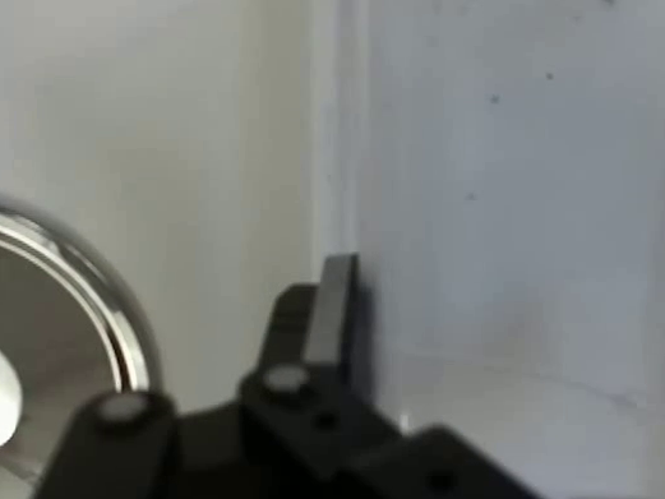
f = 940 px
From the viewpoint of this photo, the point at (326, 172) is 21.0 cm away.
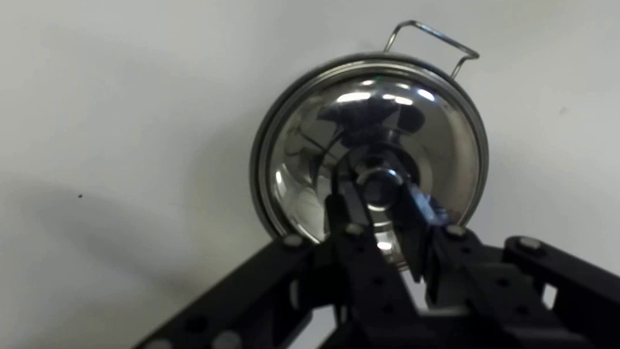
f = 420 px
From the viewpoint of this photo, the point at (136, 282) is 23.6 cm away.
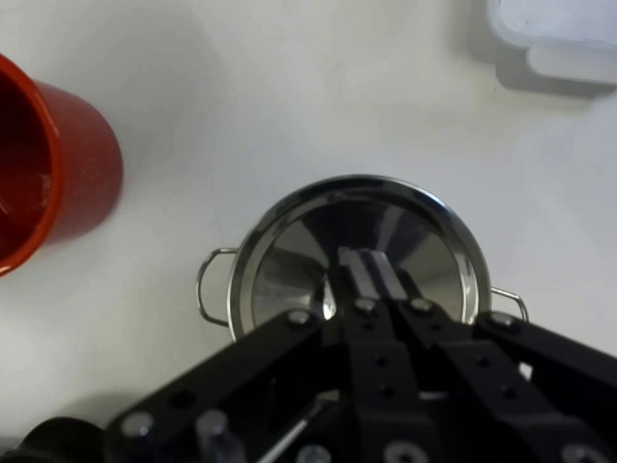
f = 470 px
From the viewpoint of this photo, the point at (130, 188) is 24.9 cm away.
